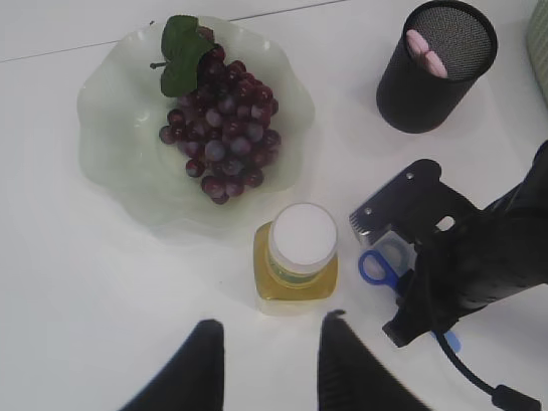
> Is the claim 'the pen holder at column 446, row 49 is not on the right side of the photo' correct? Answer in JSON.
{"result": "no"}
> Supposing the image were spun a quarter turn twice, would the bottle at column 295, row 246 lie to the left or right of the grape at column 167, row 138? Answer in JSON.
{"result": "left"}
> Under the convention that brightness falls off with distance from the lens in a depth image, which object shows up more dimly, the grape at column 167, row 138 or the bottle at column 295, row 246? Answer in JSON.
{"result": "the grape"}
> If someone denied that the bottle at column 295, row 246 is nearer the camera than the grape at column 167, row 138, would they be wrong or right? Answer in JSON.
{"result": "wrong"}
